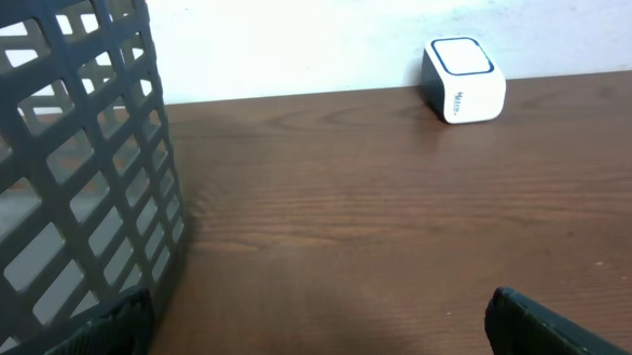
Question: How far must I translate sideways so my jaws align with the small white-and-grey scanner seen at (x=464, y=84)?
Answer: right by 19.1cm

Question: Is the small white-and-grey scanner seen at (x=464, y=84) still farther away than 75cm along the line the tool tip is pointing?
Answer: no

